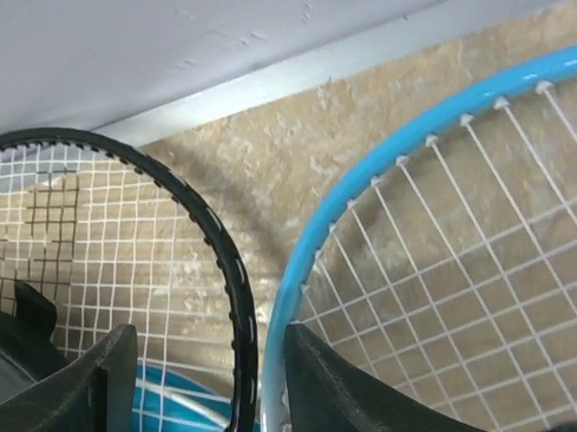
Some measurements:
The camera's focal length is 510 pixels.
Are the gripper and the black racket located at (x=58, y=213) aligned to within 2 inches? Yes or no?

no

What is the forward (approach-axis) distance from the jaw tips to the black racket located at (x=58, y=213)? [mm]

It's 91 millimetres.

